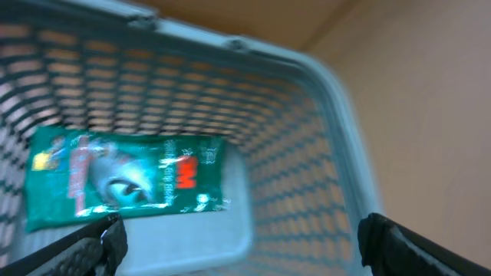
If a hook dragged the green packet at (123, 180) horizontally until it lined up with the picture's centre, would it move right or left?
A: left B: right

B

Which edge of the image, left or right, is the gripper closer to than the green packet at (123, 180) is?
A: left B: right

B

If a spotlight crossed the photo starting at the left edge, would it light the basket at (337, 138) after or before lighting the centre?
A: before B: after

B

For a person standing where the camera is and facing the same way, which hand, right or left, is nearer to the basket at (337, 138)?
A: right B: left

A

